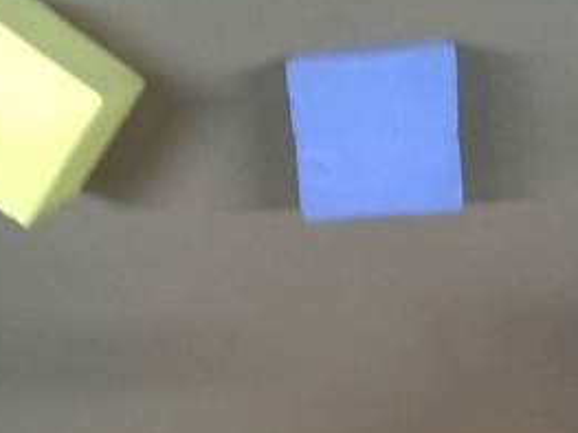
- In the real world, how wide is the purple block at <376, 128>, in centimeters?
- Something like 5.8 cm.
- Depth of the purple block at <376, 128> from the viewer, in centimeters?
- Estimated at 30.3 cm.
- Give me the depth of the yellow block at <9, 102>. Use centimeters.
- Around 30.4 cm.
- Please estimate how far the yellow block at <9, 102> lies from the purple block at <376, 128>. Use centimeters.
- They're about 13.2 cm apart.
